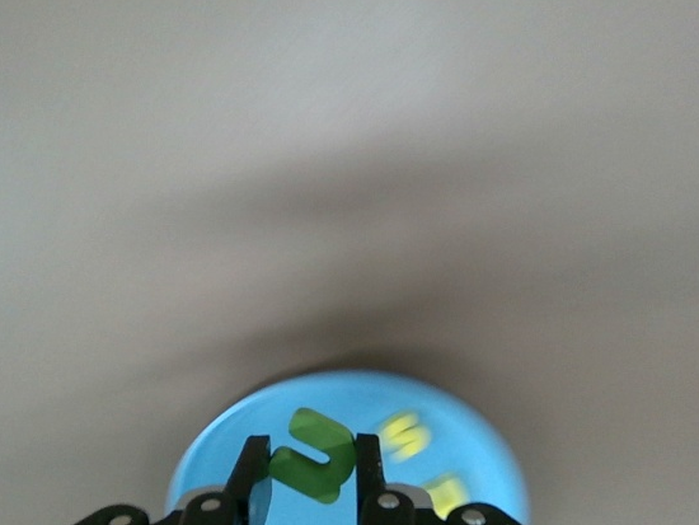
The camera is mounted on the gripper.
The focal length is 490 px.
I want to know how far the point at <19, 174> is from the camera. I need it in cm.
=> Close to 24.2 centimetres.
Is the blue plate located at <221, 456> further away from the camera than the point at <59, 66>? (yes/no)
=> yes
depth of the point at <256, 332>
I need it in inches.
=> Approximately 10.4 inches.
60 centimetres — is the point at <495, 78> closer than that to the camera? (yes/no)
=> yes
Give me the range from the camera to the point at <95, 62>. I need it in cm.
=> Depth: 22.8 centimetres.
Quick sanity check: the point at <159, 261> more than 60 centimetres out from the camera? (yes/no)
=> no
